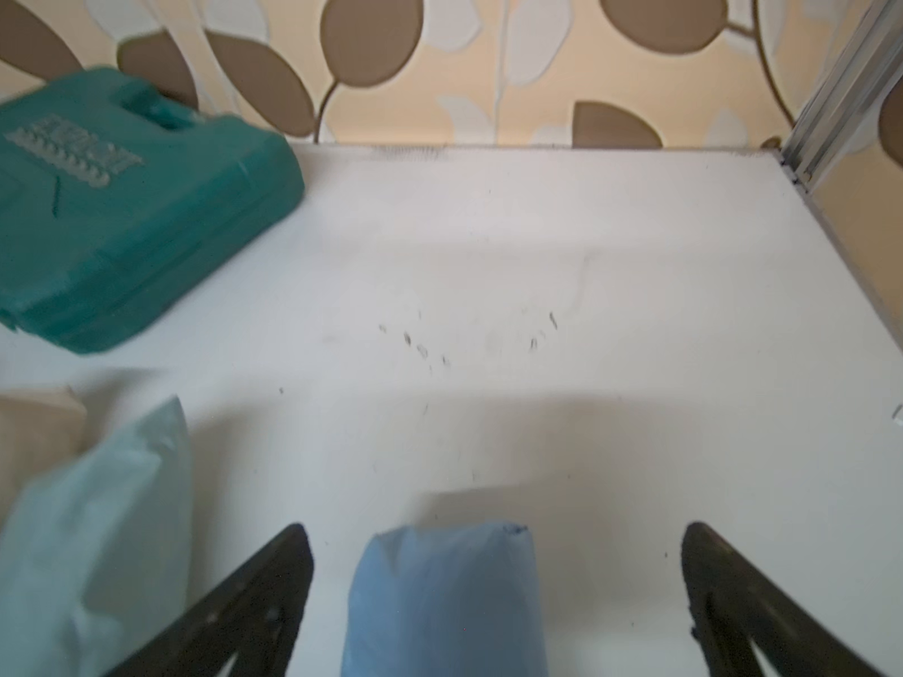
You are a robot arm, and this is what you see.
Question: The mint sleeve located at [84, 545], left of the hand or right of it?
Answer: left

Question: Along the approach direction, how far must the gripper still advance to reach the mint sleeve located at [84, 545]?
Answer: 0.020 m

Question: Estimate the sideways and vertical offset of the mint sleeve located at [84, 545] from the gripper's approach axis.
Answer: 0.138 m left; 0.029 m down

